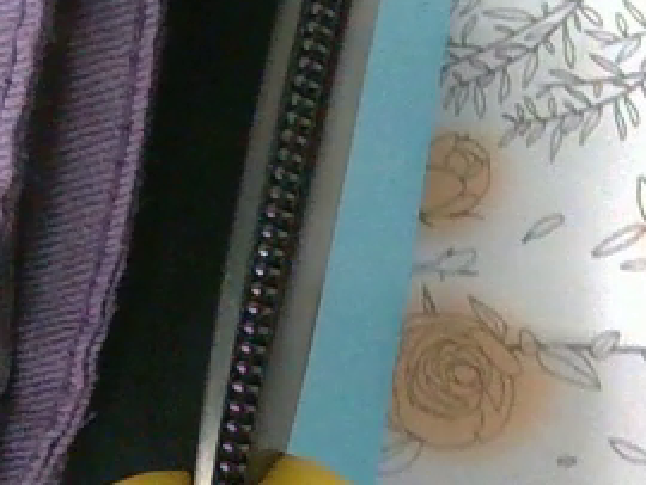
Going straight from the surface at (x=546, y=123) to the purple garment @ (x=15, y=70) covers 12.2cm.
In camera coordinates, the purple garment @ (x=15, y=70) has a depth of 9.8cm.
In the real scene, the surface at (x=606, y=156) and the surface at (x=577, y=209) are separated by 1.2cm, point to point.
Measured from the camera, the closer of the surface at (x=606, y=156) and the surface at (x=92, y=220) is the surface at (x=92, y=220).
